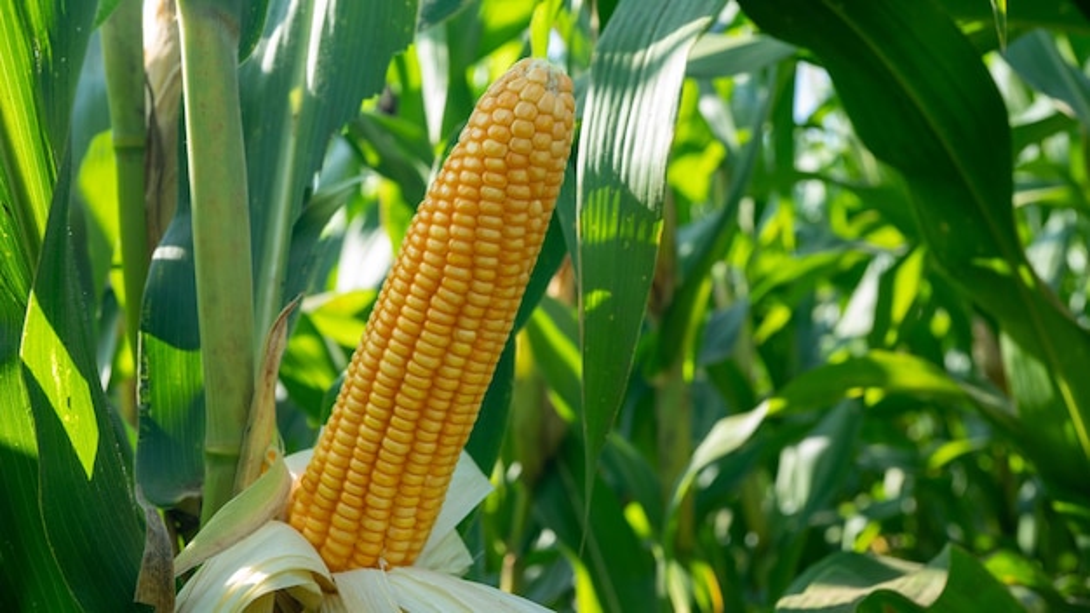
**Question:** What does the corn cob at (439, 328) measure across?
**Answer:** 4.4 cm.

**Question:** The corn cob at (439, 328) — real length?
**Answer:** 18.1 cm.

